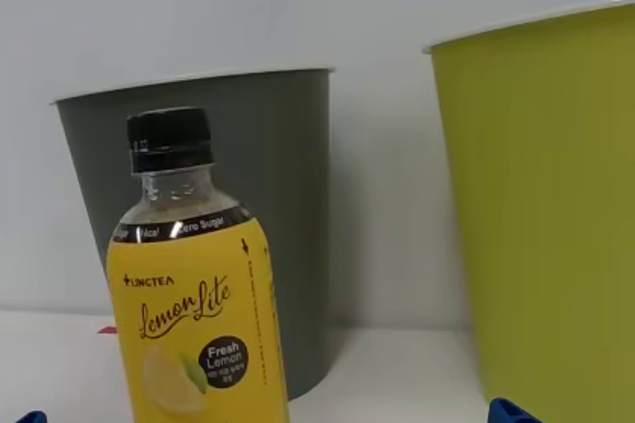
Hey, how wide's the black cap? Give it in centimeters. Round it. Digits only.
2
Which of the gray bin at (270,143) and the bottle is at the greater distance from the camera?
gray bin
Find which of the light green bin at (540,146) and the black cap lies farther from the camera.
light green bin
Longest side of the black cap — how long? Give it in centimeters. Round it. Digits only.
3
